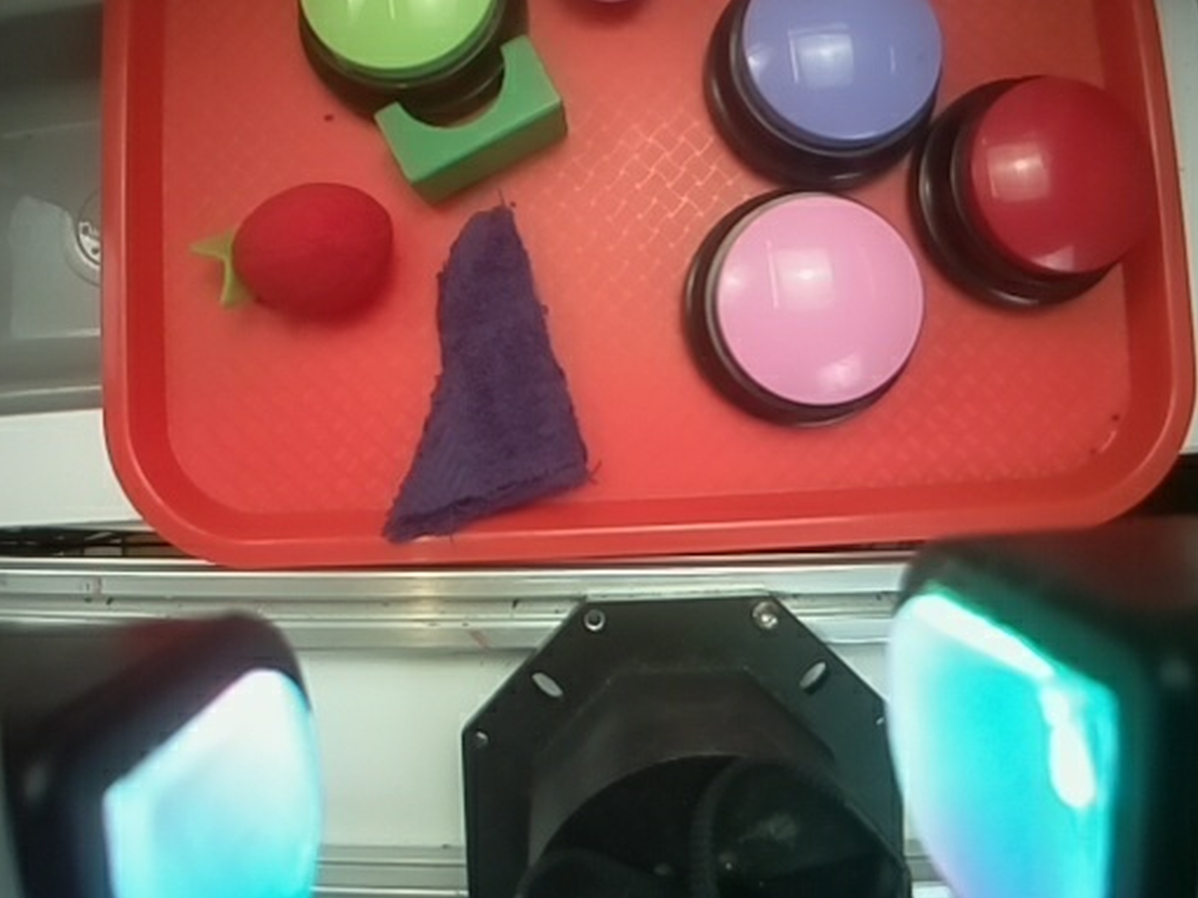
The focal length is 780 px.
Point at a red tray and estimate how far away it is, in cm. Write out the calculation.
Pixel: (263, 432)
Opposite edges: (106, 189), (1175, 189)
Size in pixels = 1175 - 106 = 1069 px
True size ≈ 41.7 cm
Depth = focal length * true size / size in pixels = 780 * 41.7 / 1069 = 30.4 cm
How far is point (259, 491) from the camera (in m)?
0.289
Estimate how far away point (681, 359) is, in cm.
29.5
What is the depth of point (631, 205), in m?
0.298
